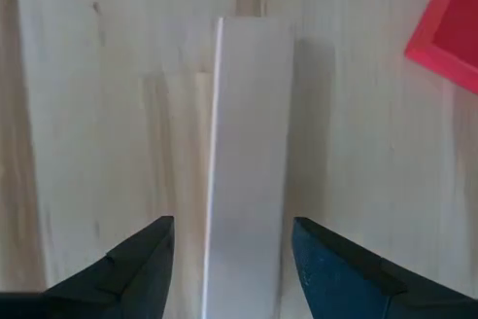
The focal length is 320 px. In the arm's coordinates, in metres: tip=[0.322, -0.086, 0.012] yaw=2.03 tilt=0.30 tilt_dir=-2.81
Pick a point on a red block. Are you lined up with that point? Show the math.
Red block: at (463, 44)
Going straight down, the gripper lands at: (234, 225)
Error right in the picture ≈ 0.088 m
Error up in the picture ≈ 0.070 m
Picture right, in the arm's axes = (cos(yaw), sin(yaw)) = (cos(2.03), sin(2.03)) = (-0.443, 0.896)
Picture up, in the arm's axes = (-sin(yaw), cos(yaw)) = (-0.896, -0.443)
Move = error right * picture right + error up * picture up = 0.088 * (-0.443, 0.896) + 0.070 * (-0.896, -0.443) = (-0.102, 0.048) m
Target = tip + move = (0.322, -0.086) + (-0.102, 0.048) = (0.220, -0.038) m
Length of the move = sqrt((-0.102)^2 + 0.048^2) = 0.113 m
Lined up (within 0.02 m)? 0.113 >= 0.02, so no
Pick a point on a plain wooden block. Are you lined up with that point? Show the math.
Plain wooden block: at (254, 39)
Going straight down, the gripper lands at: (234, 225)
Error right in the picture ≈ 0.006 m
Error up in the picture ≈ 0.069 m
Picture right, in the arm's axes = (cos(yaw), sin(yaw)) = (cos(2.03), sin(2.03)) = (-0.443, 0.896)
Picture up, in the arm's axes = (-sin(yaw), cos(yaw)) = (-0.896, -0.443)
Move = error right * picture right + error up * picture up = 0.006 * (-0.443, 0.896) + 0.069 * (-0.896, -0.443) = (-0.064, -0.025) m
Target = tip + move = (0.322, -0.086) + (-0.064, -0.025) = (0.258, -0.111) m
Length of the move = sqrt((-0.064)^2 + (-0.025)^2) = 0.069 m
Lined up (within 0.02 m)? 0.069 >= 0.02, so no
